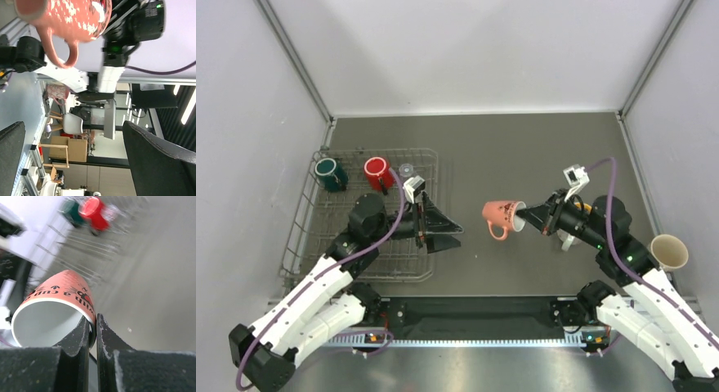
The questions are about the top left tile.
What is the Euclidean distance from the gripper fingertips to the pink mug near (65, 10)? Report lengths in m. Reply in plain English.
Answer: Distance from the fingertips to the pink mug near (65, 10): 0.097 m.
